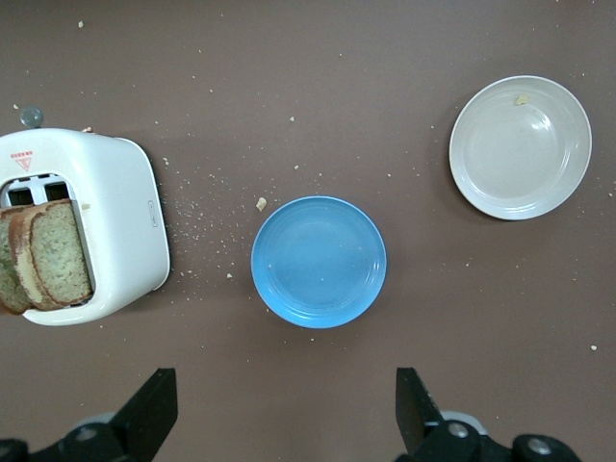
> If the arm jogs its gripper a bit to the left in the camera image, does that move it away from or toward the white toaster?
toward
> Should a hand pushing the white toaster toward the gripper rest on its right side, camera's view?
no
